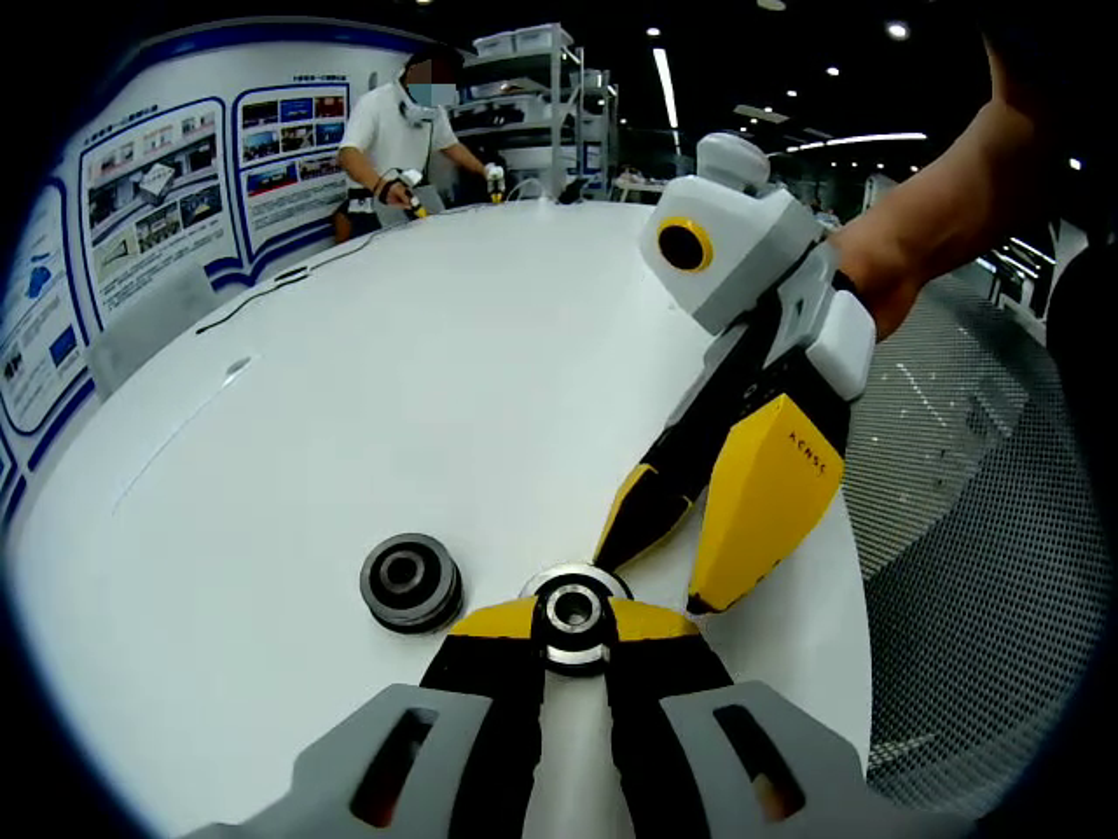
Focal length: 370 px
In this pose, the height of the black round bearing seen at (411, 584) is 21 millimetres.
